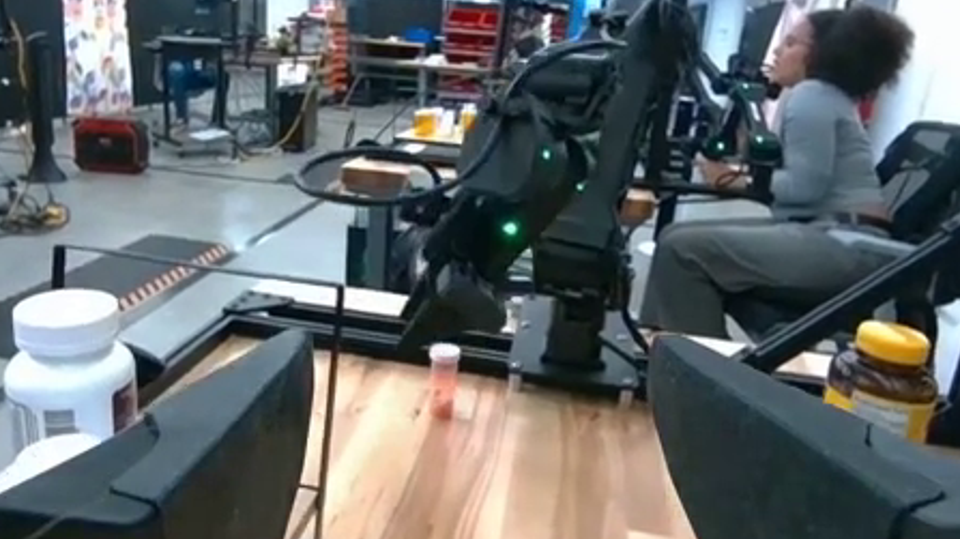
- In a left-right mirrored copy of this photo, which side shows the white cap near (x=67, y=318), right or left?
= right
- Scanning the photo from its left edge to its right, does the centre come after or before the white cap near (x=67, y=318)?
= after
